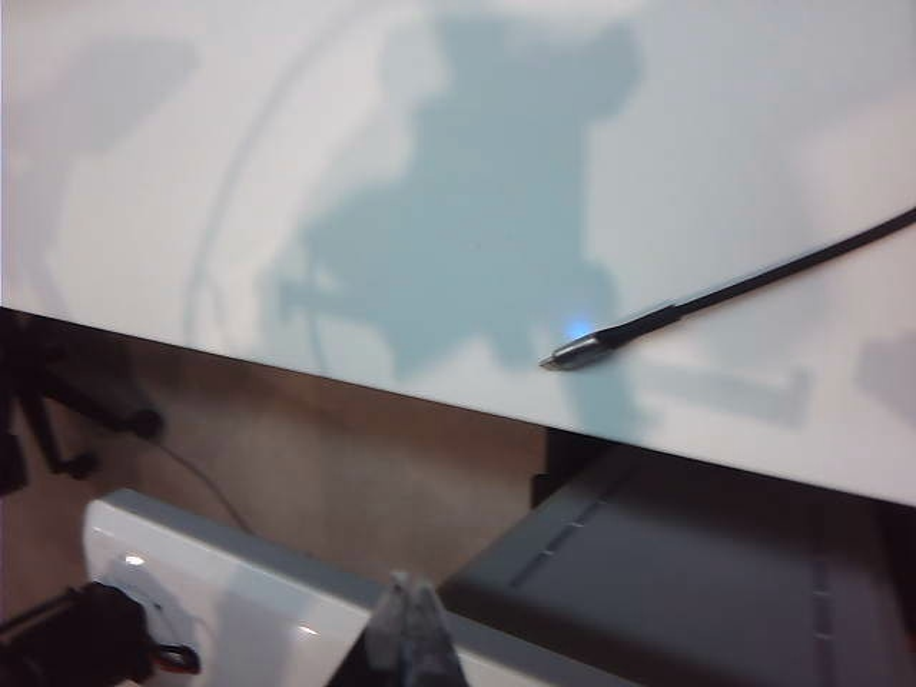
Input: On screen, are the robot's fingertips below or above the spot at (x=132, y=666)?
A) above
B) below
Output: A
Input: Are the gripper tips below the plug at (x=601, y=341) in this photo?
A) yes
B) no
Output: A
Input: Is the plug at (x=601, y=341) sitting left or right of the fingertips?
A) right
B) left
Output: A
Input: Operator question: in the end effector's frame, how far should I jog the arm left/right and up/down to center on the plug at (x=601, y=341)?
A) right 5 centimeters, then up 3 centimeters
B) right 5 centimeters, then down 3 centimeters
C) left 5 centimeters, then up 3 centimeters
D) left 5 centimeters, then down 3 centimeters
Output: B
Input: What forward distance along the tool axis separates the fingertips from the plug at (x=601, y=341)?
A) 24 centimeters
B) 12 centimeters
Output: B
